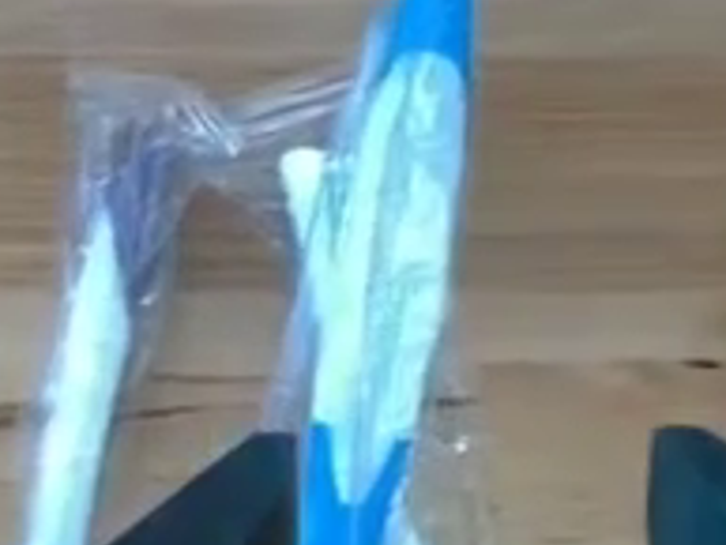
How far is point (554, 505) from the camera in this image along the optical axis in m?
0.19

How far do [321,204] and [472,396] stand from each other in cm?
4.2

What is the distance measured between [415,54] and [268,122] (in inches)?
1.14

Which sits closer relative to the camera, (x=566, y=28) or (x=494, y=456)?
(x=566, y=28)

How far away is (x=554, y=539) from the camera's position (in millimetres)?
193

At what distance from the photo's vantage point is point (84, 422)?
17.1 centimetres

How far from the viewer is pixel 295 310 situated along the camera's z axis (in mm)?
175

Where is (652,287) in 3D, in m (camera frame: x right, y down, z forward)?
(0.042, 0.002, 0.178)

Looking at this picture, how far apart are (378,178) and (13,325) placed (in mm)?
59

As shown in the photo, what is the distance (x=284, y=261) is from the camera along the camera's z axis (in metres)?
0.17

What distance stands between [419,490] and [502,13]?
7.3 centimetres

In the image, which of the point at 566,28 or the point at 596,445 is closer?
the point at 566,28

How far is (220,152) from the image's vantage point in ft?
0.54

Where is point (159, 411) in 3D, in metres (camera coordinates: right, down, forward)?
(-0.030, 0.020, 0.180)

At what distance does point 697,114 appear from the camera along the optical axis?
168 mm

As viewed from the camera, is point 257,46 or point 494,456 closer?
point 257,46

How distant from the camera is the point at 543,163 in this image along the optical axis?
17.0 cm
